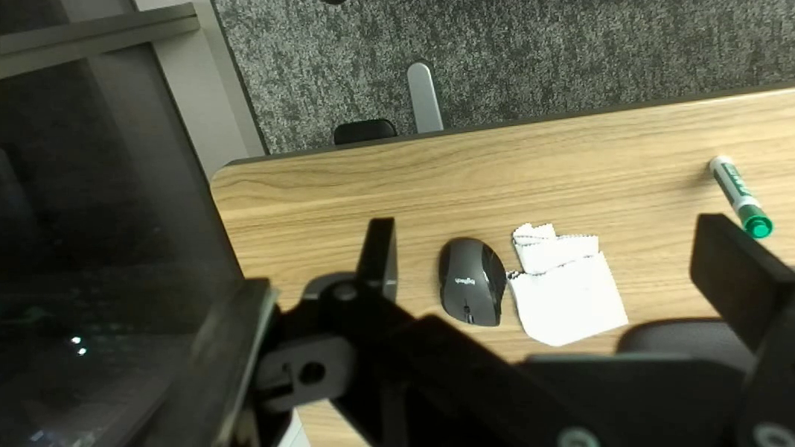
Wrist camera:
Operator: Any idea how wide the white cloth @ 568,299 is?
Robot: 10.2 centimetres
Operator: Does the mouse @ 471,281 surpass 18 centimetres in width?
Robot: Nope
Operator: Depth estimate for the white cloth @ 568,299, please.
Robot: 56.5 centimetres
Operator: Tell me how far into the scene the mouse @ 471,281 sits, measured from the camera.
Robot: 55.1 centimetres
